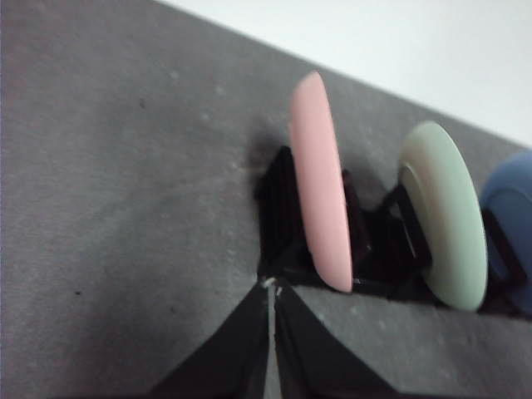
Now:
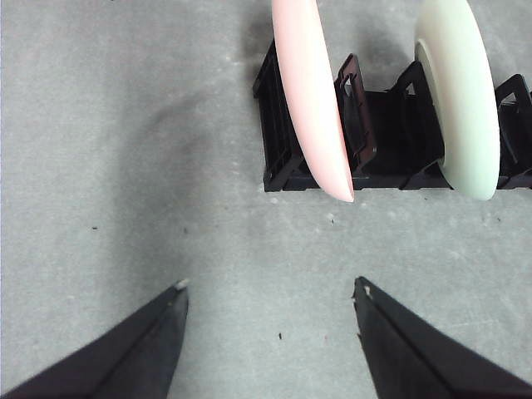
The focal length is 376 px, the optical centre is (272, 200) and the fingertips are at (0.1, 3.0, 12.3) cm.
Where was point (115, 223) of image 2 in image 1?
[101, 291]
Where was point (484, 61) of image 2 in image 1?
[470, 183]
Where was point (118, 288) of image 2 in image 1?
[88, 361]
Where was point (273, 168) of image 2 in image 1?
[269, 257]
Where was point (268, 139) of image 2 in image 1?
[266, 233]
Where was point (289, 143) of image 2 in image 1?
[291, 228]
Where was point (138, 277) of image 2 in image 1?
[112, 353]
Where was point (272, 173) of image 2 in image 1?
[268, 261]
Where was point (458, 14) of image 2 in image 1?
[444, 145]
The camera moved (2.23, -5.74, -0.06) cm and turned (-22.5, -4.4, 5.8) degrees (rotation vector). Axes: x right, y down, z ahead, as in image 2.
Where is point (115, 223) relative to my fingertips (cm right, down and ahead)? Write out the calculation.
In image 1: (101, 291)
Lens distortion: small
With the camera's turn undone = (101, 291) rotated by (22.5, 4.4, -5.8) degrees = (141, 155)
Shift in y = 155 - 223 = -68 px
Pixels from centre = 155 - 200 = -45 px
Depth = (focal length * move down - pixels from centre * move ahead) / shift = (376 * (-5.74) - (-45) * (-0.06)) / (-68) = (-2158.24 - 2.7) / (-68) = -2160.94 / (-68) = 31.8 cm
Right of the camera: about -13.1 cm
Down from the camera: about 1.9 cm
Offset = (right, down, depth) - fingertips = (-13.1, 1.9, 31.8) - (0.1, 3.0, 12.3) = (-13.2, -1.1, 19.5) cm
Between the fingers? no
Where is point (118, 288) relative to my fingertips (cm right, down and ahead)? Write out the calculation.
In image 1: (88, 361)
Lens distortion: small
With the camera's turn undone = (88, 361) rotated by (22.5, 4.4, -5.8) degrees = (145, 216)
Shift in y = 216 - 288 = -72 px
Pixels from centre = 216 - 200 = 16 px
Depth = (focal length * move down - pixels from centre * move ahead) / shift = (376 * (-5.74) - 16 * (-0.06)) / (-72) = (-2158.24 - (-0.96)) / (-72) = -2157.28 / (-72) = 30.0 cm
Right of the camera = (x - centre x) * depth / focal length = (118 - 272) * 30.0 / 376 = -12.3 cm
Down from the camera = (y - centre y) * depth / focal length = (288 - 200) * 30.0 / 376 = 7.0 cm
Offset = (right, down, depth) - fingertips = (-12.3, 7.0, 30.0) - (0.1, 3.0, 12.3) = (-12.4, 4.0, 17.7) cm
Between the fingers? no
